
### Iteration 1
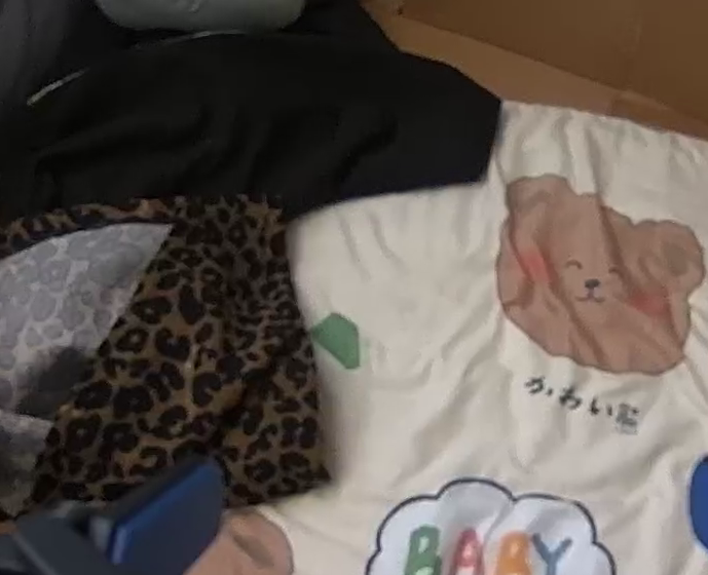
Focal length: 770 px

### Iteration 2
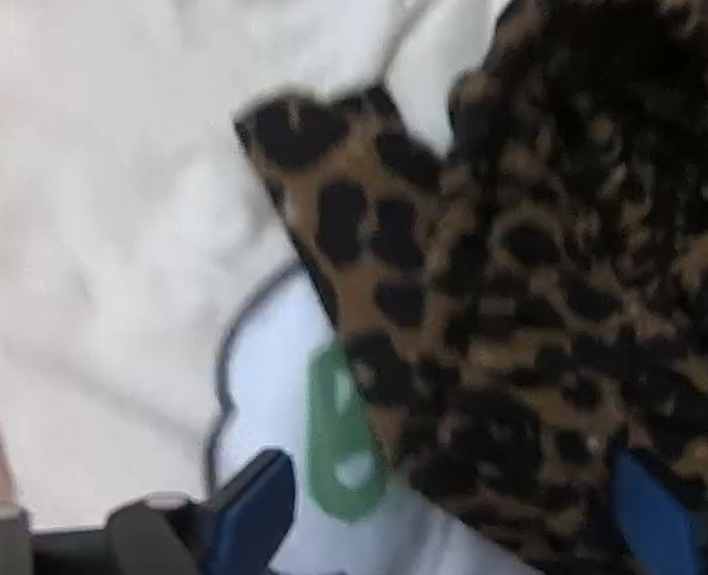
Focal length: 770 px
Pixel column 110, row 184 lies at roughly 20.5cm from the camera.

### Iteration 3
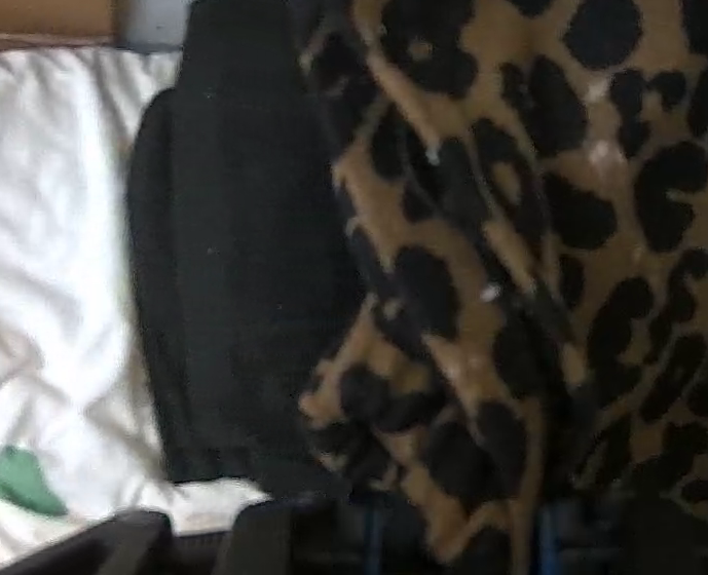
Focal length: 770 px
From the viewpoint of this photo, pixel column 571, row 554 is 9.6cm away.
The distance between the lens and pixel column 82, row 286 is 42.1cm.
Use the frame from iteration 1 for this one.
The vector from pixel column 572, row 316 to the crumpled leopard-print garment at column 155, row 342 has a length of 33.9cm.
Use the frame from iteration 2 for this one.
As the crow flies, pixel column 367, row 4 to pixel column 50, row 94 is 10.8cm.
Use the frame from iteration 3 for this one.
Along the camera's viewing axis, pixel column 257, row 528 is 9.3cm out.
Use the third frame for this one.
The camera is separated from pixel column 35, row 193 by 42.5cm.
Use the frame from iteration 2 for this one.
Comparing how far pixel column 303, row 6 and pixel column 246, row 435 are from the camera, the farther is pixel column 303, row 6.
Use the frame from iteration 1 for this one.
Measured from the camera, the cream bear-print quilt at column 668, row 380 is 57.5cm away.
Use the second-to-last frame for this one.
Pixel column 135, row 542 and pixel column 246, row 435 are 11.4cm apart.
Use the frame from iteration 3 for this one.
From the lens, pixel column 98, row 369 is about 41.4cm away.
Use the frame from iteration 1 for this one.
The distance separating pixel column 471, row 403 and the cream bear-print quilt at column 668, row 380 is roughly 16.3cm.
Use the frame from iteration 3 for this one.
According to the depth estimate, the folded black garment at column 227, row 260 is 42.9cm from the camera.
